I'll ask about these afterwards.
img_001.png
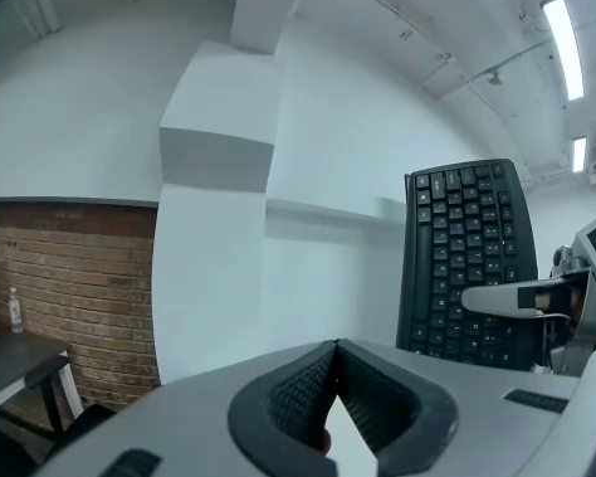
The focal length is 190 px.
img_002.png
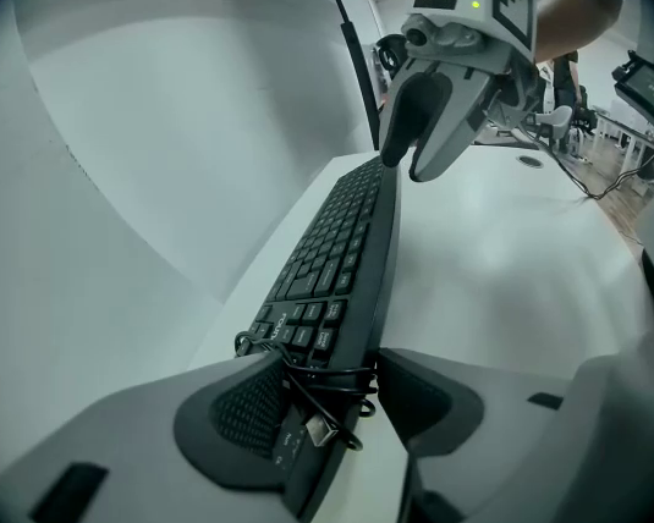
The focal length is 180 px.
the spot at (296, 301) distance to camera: 11.5 centimeters
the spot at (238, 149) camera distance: 44.1 centimeters
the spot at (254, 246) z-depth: 53.0 centimeters
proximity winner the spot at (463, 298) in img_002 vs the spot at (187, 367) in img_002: The spot at (463, 298) in img_002
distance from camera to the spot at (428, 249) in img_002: 21.7 centimeters
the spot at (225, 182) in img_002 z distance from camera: 42.3 centimeters
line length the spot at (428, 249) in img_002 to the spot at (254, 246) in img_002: 46.6 centimeters
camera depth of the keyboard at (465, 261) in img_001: 16.0 centimeters
